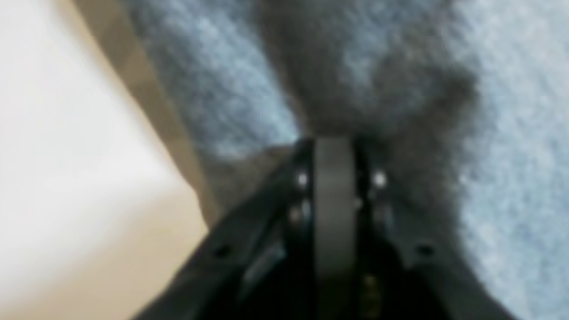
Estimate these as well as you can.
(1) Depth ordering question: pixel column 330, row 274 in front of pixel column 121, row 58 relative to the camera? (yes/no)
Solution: yes
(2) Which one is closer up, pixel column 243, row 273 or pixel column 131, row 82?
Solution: Pixel column 243, row 273, I think.
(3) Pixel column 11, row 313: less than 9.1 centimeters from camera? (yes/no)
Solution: no
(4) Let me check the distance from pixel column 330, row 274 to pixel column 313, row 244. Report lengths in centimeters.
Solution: Looks like 0.7 centimeters.
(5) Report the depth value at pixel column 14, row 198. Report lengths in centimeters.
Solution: Close to 11.9 centimeters.
